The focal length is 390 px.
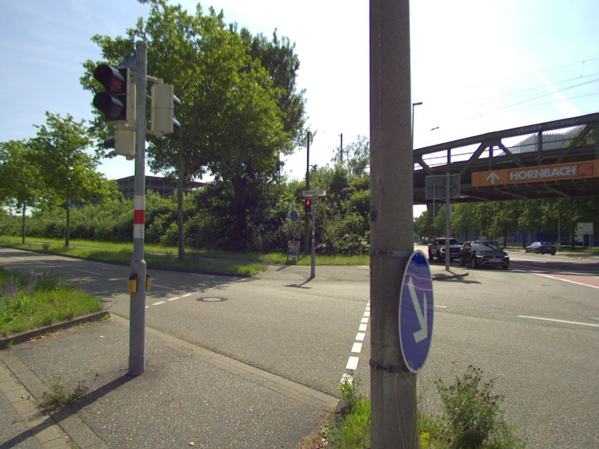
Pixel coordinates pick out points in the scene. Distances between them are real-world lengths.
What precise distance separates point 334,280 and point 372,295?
13.5ft

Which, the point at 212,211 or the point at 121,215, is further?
the point at 121,215

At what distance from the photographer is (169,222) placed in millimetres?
45303

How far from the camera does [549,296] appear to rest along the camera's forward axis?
12044 mm

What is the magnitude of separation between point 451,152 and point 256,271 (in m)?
20.8

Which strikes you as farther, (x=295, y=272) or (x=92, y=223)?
(x=92, y=223)

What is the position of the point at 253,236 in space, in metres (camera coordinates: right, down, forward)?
(-3.81, 0.96, 31.88)

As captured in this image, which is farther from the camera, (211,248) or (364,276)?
(211,248)

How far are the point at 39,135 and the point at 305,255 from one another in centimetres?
2498

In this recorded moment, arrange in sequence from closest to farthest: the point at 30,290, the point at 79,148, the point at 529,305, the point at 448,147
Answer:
the point at 30,290 < the point at 529,305 < the point at 448,147 < the point at 79,148

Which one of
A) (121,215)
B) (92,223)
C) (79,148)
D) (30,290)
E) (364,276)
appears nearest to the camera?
(30,290)

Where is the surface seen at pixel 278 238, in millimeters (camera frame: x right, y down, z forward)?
(-1667, 1049, 30025)

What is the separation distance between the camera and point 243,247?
105 feet

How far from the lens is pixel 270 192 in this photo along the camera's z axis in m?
33.2

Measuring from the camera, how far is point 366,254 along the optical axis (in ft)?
84.4

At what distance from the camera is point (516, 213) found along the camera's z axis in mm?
81119

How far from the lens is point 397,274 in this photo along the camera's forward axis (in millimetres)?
17561

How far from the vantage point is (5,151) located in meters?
42.4

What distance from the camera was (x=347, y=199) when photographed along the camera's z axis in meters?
32.5

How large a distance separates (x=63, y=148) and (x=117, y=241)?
18.8m

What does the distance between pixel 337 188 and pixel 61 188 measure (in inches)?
906

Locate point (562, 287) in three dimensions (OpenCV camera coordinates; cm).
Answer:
(921, 215, 1477)

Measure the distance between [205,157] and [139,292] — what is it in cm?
1080
